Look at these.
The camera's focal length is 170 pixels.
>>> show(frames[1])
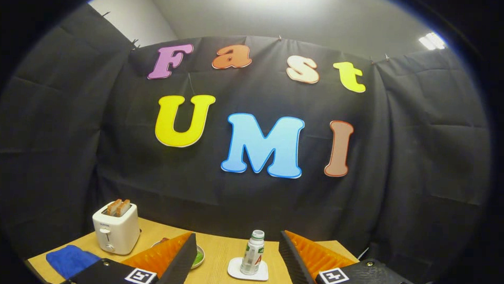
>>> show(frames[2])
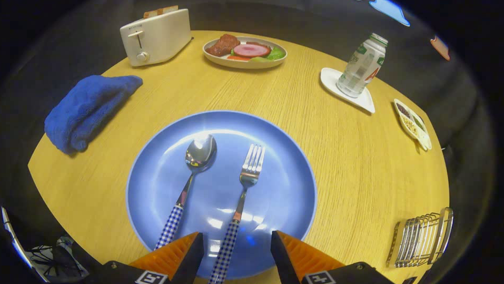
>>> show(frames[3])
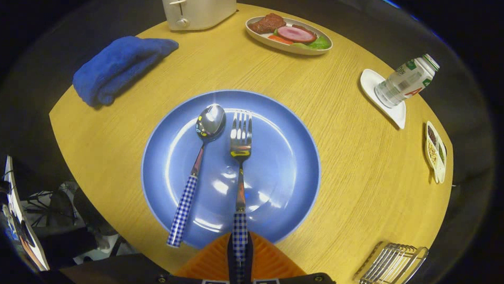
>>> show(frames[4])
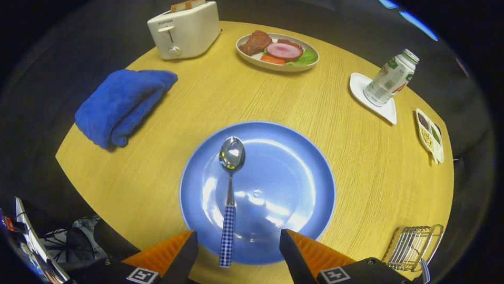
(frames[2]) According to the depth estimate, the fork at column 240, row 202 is 0.169 m from the camera.
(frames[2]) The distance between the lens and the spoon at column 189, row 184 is 0.172 m.
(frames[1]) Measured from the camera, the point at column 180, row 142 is 0.765 m away.
